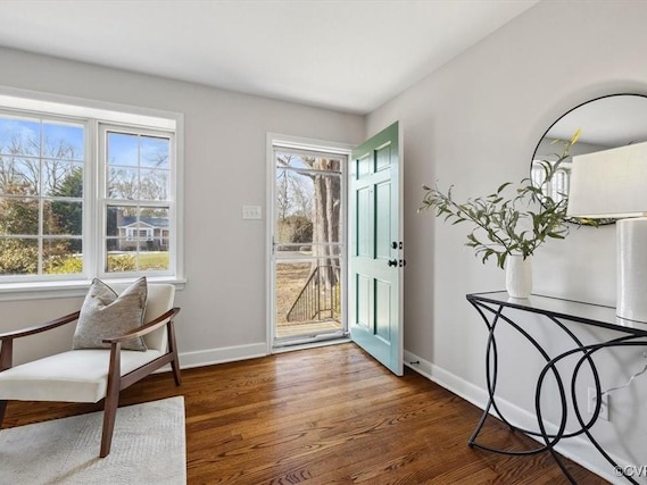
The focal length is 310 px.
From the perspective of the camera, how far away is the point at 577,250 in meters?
1.62

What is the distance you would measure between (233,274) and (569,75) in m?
2.71

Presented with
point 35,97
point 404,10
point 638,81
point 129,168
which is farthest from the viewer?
point 129,168

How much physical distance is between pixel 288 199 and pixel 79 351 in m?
2.17

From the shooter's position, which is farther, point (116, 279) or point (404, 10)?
point (116, 279)

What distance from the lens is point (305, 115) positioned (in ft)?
10.3

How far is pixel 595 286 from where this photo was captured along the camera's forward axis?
155 centimetres

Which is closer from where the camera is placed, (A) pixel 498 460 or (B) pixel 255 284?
(A) pixel 498 460

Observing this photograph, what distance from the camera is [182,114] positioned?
8.73 feet

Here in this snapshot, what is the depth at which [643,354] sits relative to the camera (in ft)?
4.51

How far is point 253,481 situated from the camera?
1454 millimetres

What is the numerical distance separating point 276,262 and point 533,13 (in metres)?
2.74

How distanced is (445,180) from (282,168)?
1.69 meters

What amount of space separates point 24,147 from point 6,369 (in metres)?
1.72

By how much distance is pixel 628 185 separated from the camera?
114 centimetres

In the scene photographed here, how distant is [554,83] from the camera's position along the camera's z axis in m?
1.71

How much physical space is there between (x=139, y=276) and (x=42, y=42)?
5.88ft

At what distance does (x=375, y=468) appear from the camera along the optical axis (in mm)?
1545

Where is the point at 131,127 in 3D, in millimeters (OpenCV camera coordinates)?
(-1669, -996, 2691)

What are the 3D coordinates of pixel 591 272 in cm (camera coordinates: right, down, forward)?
(133, 15, 156)

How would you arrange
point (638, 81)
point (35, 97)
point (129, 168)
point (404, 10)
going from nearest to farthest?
point (638, 81) < point (404, 10) < point (35, 97) < point (129, 168)

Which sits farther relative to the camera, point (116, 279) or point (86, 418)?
point (116, 279)

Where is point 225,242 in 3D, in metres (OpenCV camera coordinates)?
(-0.89, 0.00, 2.83)
